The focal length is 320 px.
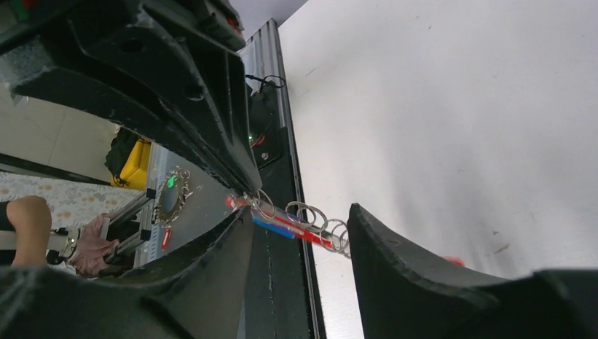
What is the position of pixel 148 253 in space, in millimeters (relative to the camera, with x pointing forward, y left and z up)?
(812, 390, -217)

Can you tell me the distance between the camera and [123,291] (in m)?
0.042

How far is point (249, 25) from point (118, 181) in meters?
2.146

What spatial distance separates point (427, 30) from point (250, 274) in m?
0.476

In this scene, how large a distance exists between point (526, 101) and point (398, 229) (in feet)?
0.656

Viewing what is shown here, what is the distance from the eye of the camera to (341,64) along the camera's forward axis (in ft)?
1.831

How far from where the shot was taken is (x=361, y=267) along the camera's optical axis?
112 mm

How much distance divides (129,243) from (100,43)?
906mm

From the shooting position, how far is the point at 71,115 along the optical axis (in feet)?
8.340

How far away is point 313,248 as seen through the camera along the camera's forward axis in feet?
1.523

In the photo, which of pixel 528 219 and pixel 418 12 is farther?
pixel 418 12

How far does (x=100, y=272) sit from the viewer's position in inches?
38.14

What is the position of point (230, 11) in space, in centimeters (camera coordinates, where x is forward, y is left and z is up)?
(16.0, 3.5, 8.0)

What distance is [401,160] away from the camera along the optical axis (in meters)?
0.416

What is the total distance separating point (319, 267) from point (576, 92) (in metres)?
0.357

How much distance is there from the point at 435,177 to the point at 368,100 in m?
0.172

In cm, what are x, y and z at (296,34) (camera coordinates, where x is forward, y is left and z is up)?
(68.9, 0.4, 29.4)

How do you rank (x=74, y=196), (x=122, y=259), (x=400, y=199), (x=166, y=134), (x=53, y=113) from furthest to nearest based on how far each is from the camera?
(x=53, y=113) → (x=74, y=196) → (x=122, y=259) → (x=400, y=199) → (x=166, y=134)

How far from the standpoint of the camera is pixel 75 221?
2.211 metres

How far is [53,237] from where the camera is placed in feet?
3.076

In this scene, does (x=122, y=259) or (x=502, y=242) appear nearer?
(x=502, y=242)

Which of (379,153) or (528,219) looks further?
(379,153)

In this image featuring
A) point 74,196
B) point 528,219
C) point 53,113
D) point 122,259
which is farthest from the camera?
point 53,113
